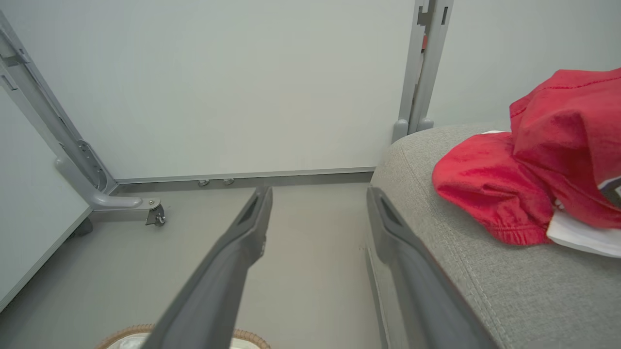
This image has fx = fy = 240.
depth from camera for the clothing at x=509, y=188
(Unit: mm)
200 millimeters
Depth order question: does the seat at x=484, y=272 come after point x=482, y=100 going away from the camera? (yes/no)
No
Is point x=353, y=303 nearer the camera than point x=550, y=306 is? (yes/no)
No
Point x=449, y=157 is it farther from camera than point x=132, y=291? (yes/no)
No
